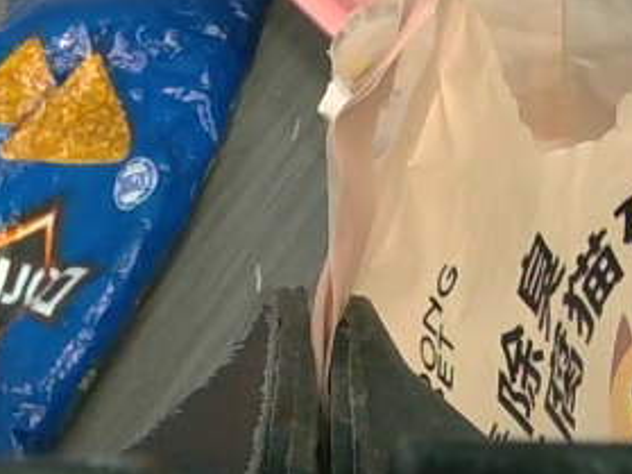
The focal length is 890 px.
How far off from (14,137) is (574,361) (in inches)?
14.06

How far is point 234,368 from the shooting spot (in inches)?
4.19

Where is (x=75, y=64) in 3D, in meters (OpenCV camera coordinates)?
(-0.132, -0.095, 0.490)

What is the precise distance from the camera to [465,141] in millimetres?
182

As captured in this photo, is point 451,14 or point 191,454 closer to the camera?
point 191,454

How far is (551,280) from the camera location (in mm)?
224

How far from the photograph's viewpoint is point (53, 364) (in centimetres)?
42.7

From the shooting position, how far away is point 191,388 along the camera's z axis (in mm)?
459

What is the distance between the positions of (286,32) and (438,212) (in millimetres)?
360

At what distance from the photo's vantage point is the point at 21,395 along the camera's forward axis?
420 millimetres

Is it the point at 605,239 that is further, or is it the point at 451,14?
the point at 605,239

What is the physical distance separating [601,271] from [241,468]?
188mm

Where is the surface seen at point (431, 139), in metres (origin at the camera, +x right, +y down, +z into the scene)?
(0.022, -0.019, 0.171)

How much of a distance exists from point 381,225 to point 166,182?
32.0 cm

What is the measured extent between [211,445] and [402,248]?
3.33 inches

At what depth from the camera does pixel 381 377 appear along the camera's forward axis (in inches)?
4.02

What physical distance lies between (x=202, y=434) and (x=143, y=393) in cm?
39.2

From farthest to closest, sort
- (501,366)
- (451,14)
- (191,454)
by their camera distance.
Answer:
(501,366)
(451,14)
(191,454)

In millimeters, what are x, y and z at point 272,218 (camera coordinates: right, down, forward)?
(-23, -10, 477)

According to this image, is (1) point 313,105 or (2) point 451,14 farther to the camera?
(1) point 313,105

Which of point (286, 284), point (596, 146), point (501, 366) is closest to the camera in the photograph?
point (501, 366)

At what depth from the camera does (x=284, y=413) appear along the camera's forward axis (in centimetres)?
9.4

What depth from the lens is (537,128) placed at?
225 mm
